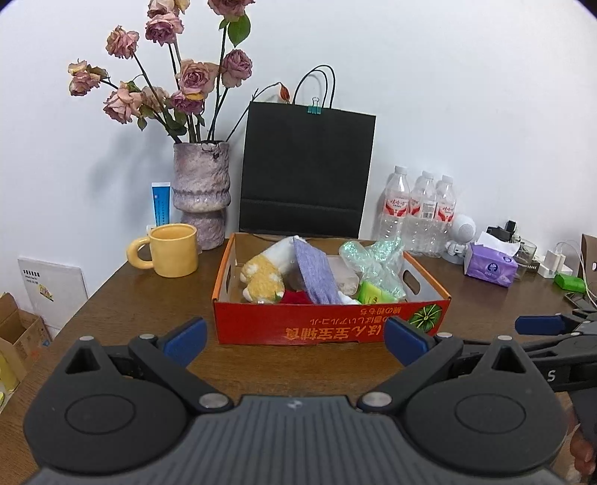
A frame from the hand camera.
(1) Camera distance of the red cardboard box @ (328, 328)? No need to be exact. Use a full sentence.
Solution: From the viewpoint of this photo, the red cardboard box @ (328, 328) is 35 cm away.
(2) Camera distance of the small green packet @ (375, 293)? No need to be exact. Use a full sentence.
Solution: From the viewpoint of this photo, the small green packet @ (375, 293) is 41 cm away.
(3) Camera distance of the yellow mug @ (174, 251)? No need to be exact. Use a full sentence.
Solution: From the viewpoint of this photo, the yellow mug @ (174, 251) is 47 cm away.
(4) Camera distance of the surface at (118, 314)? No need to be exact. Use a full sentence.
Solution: From the viewpoint of this photo, the surface at (118, 314) is 36 cm away.
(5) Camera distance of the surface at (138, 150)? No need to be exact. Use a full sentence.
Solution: From the viewpoint of this photo, the surface at (138, 150) is 61 cm away.
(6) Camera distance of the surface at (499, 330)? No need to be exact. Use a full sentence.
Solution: From the viewpoint of this photo, the surface at (499, 330) is 40 cm away.
